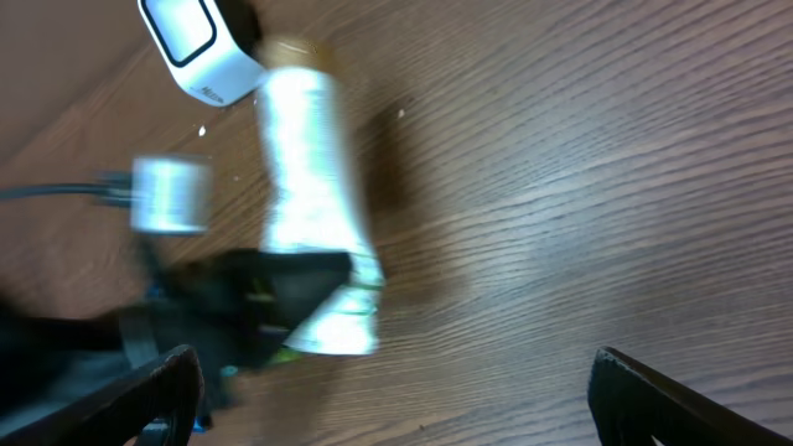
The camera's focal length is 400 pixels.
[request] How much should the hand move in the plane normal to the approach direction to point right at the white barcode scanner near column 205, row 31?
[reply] Shift 190 mm left and 78 mm up.
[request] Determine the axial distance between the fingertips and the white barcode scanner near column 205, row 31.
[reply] 368 mm from the fingertips.
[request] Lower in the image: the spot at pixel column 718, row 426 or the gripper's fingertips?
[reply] The spot at pixel column 718, row 426 is lower in the image.
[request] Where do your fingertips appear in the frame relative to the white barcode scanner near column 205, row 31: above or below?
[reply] In the frame, the fingertips are below the white barcode scanner near column 205, row 31.
